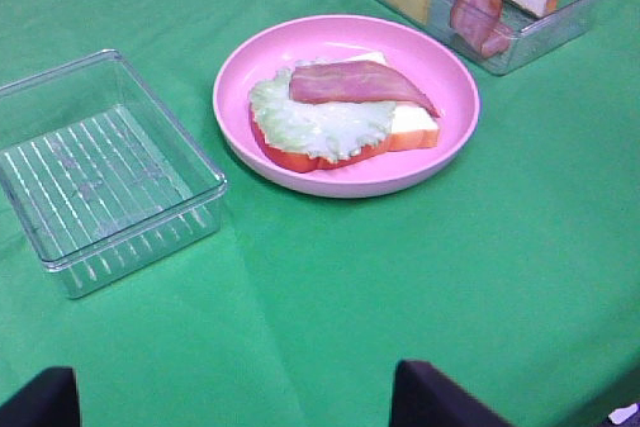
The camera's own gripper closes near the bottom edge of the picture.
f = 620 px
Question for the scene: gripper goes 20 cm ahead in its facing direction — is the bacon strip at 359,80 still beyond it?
yes
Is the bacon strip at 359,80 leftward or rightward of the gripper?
right
